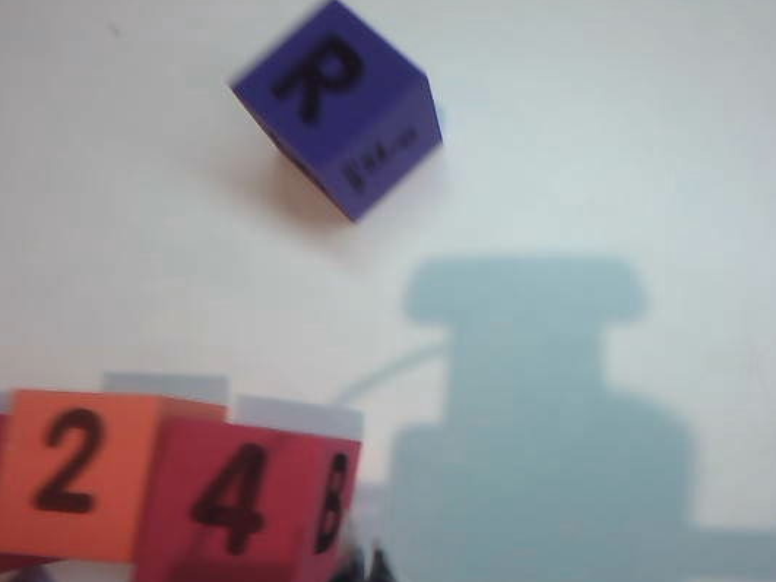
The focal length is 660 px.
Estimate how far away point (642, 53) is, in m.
0.271
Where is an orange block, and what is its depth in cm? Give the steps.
Pixel: (76, 452)
Edge pixels: (97, 558), (111, 394)
Apparent size = sqrt((111 - 97)^2 + (558 - 394)^2) = 165 px
Real size: about 4.9 cm
Distance from the camera = focal length * real size / apparent size = 660 * 4.9 / 165 = 19.6 cm
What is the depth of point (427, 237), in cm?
26.4
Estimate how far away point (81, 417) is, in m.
0.210
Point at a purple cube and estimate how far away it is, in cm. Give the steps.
Pixel: (336, 97)
Edge pixels: (285, 39), (408, 170)
Apparent size = sqrt((408 - 285)^2 + (170 - 39)^2) = 180 px
Real size: about 6.5 cm
Distance from the camera = focal length * real size / apparent size = 660 * 6.5 / 180 = 23.8 cm
